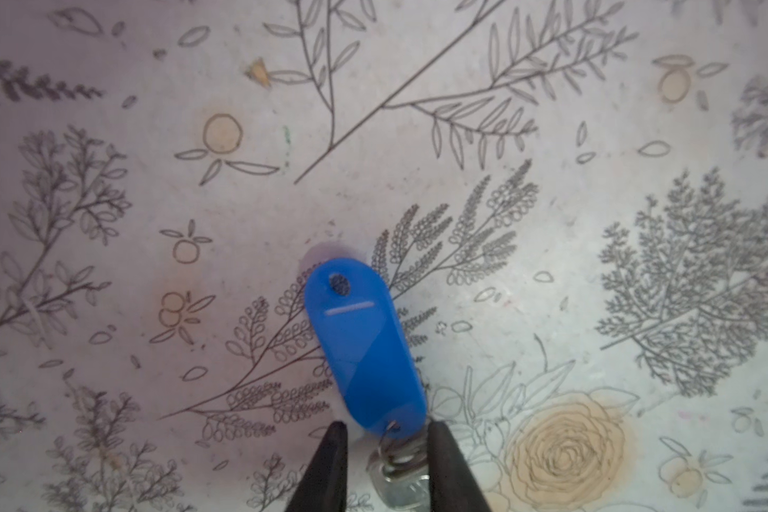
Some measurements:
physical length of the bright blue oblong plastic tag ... 5.0 cm
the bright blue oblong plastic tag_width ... 2.0 cm
